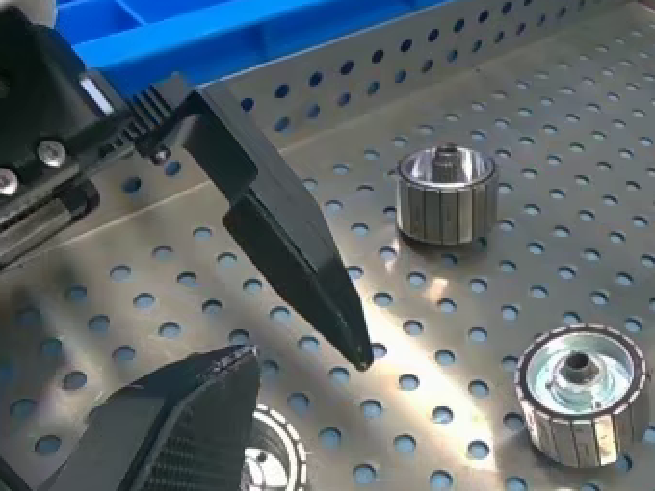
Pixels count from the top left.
### Between the spot at (403, 441) and the spot at (326, 106), which is at greater depth?
The spot at (326, 106)

### Looking at this photo, is the spot at (104, 47) farther from the camera than the spot at (305, 310)? True or false?
True

### Is the spot at (555, 174) nearer to the point the photo was taken from than the spot at (492, 41)? True or false?
True

### What distance is there between the spot at (559, 187) and the spot at (305, 310) in centimeters?
15.4 cm

### i need the depth for the spot at (559, 187)
Answer in centimeters.
31.6 cm

